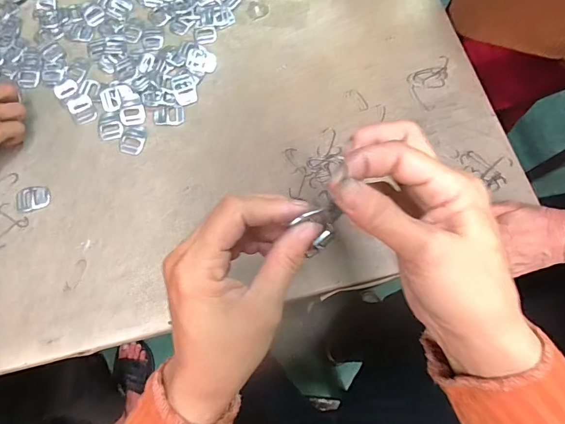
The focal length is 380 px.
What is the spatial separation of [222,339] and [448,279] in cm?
11.1

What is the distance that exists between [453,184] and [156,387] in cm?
19.3

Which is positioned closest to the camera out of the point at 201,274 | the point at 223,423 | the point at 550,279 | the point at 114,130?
the point at 201,274

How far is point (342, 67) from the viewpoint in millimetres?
510

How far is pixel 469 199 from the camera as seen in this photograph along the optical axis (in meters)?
0.190

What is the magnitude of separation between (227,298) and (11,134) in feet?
1.249

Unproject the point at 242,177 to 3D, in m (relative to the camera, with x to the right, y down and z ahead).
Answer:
(-0.049, -0.042, 0.456)

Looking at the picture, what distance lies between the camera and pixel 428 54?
1.696 ft

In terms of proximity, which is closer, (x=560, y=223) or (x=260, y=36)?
(x=560, y=223)

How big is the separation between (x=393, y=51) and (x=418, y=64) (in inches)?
1.45

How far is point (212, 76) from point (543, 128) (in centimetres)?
130.9

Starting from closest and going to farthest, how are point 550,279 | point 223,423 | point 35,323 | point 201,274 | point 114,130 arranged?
point 201,274
point 223,423
point 35,323
point 114,130
point 550,279

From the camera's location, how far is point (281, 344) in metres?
1.138

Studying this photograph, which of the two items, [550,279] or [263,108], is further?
[550,279]

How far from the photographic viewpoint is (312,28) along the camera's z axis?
528mm

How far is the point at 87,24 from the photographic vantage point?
514 millimetres

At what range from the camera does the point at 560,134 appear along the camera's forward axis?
1.341 meters

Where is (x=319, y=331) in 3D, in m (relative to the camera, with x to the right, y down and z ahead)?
(0.109, 0.357, 1.145)

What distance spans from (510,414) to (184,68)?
1.562ft

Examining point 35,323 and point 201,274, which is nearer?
point 201,274

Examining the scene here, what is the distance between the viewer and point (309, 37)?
0.523m

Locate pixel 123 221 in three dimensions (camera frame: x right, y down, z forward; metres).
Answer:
(-0.187, 0.011, 0.434)

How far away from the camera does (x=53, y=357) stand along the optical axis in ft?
1.247
